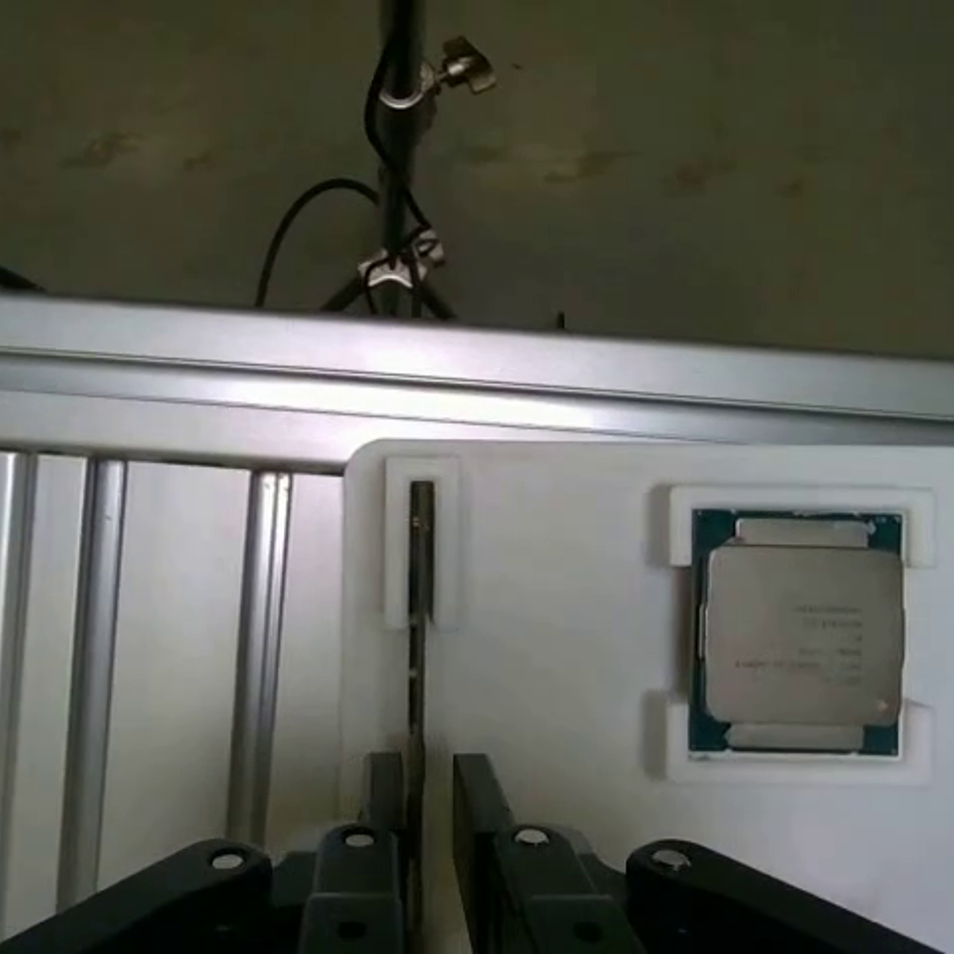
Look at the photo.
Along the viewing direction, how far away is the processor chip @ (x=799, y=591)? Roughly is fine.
Close to 0.17 m.
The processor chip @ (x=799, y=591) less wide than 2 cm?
No
